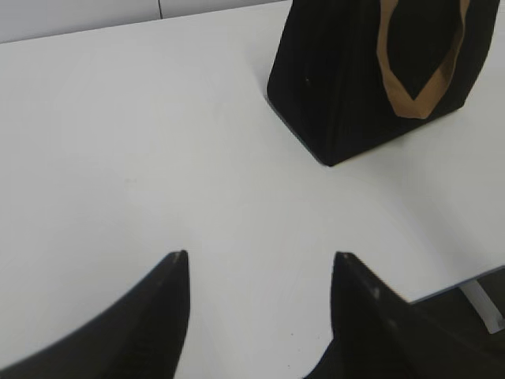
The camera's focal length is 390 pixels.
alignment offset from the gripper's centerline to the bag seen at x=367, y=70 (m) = right: 0.108 / up: 0.032
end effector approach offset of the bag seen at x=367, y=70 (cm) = 29.4
